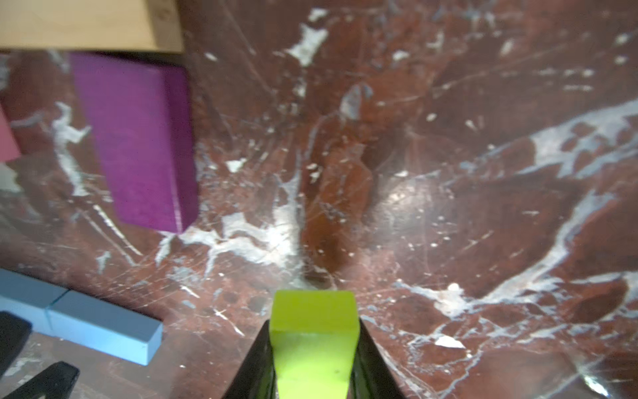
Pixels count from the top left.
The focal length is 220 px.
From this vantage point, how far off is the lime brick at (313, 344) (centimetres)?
7.4 cm.
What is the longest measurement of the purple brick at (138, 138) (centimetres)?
6.0 cm.
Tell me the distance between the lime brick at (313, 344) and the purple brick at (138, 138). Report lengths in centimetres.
8.9 cm.
